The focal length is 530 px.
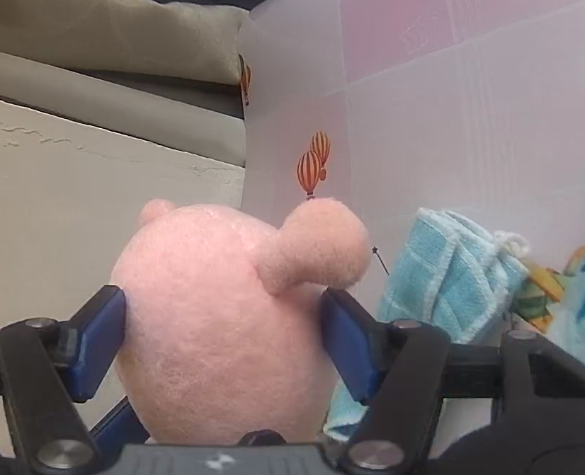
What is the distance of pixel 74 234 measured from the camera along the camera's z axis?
381 millimetres

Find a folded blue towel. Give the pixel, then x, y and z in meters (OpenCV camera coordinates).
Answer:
(447, 267), at (0.082, 0.017, 0.274)

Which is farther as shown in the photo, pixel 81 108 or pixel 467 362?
pixel 81 108

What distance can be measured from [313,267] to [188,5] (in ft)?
1.27

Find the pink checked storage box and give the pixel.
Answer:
(461,13)

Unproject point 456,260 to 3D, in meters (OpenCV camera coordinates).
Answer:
(0.087, 0.013, 0.273)

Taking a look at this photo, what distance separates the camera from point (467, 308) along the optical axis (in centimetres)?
27.0

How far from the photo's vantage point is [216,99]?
0.49 m

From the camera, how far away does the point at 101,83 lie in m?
0.40

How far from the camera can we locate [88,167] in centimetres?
38.7

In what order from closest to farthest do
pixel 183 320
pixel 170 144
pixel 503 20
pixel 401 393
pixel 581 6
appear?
pixel 401 393
pixel 183 320
pixel 581 6
pixel 503 20
pixel 170 144

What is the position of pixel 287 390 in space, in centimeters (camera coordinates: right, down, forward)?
(0.0, 3.7, 12.3)

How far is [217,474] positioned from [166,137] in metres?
0.41

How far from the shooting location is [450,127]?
319mm

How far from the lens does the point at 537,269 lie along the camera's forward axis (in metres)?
0.27

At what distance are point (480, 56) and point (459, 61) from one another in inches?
0.64

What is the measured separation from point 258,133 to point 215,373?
37.8 cm

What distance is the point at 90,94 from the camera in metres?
0.39

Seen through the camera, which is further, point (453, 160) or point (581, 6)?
point (453, 160)
